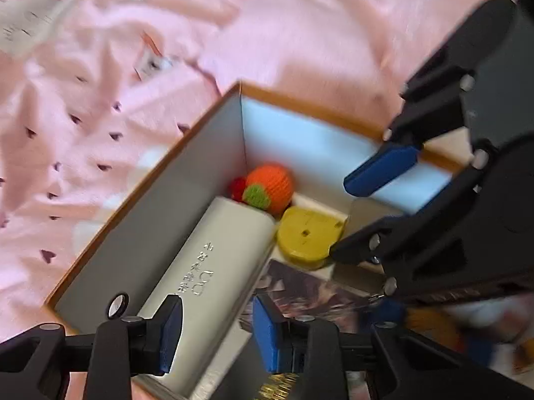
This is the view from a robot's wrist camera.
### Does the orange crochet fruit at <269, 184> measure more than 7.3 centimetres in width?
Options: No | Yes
No

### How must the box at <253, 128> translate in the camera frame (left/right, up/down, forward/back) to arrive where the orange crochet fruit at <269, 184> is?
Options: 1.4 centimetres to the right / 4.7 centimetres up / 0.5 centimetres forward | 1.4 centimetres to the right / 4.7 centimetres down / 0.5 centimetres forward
1.4 centimetres to the right / 4.7 centimetres down / 0.5 centimetres forward

